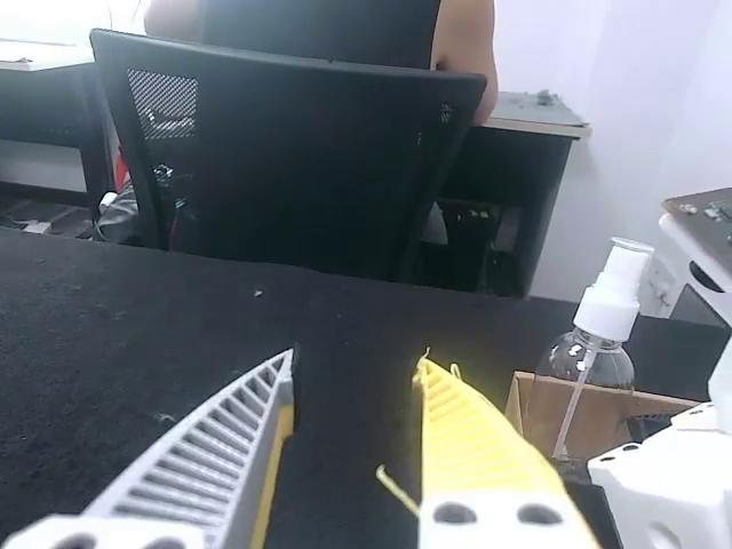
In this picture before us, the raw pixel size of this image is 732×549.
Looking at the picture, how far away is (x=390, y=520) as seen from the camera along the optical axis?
0.841 feet

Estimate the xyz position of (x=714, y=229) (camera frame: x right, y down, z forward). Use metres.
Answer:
(0.096, -0.010, 0.139)

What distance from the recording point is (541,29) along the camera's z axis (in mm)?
1565

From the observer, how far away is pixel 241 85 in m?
0.56

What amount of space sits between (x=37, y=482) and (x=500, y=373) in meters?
0.28

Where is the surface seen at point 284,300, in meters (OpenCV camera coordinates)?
(-0.055, 0.026, 0.421)

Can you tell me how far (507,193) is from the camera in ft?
5.15

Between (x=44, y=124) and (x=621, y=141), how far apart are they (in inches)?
67.53

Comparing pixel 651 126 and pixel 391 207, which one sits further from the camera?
pixel 651 126

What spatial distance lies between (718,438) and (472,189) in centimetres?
145.7

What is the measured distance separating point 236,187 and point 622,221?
4.388 feet

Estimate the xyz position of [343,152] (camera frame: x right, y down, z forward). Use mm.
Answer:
(-10, -142, 639)

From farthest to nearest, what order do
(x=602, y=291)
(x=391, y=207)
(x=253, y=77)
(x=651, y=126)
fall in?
(x=651, y=126), (x=391, y=207), (x=253, y=77), (x=602, y=291)

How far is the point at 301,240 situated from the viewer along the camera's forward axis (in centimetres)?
72.5

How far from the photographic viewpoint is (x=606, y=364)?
0.23 metres

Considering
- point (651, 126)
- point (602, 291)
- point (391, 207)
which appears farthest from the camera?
point (651, 126)

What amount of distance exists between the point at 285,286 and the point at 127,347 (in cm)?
13.5

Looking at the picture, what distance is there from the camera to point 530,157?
1518 mm

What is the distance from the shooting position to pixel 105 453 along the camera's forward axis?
27.5 cm

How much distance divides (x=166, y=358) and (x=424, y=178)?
16.92 inches

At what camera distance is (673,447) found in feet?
0.53

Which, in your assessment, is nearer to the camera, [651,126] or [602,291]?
[602,291]

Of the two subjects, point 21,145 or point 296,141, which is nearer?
point 296,141
